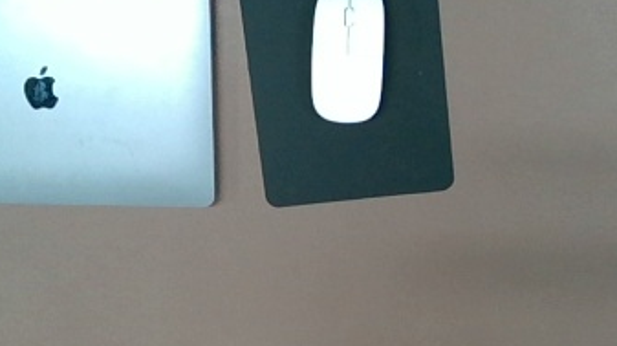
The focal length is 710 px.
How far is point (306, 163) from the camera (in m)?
0.617
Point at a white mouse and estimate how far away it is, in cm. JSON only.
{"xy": [348, 13], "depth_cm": 58.2}
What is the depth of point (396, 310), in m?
0.636
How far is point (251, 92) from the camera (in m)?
0.609
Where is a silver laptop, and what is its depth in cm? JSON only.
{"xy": [39, 79], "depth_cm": 61.1}
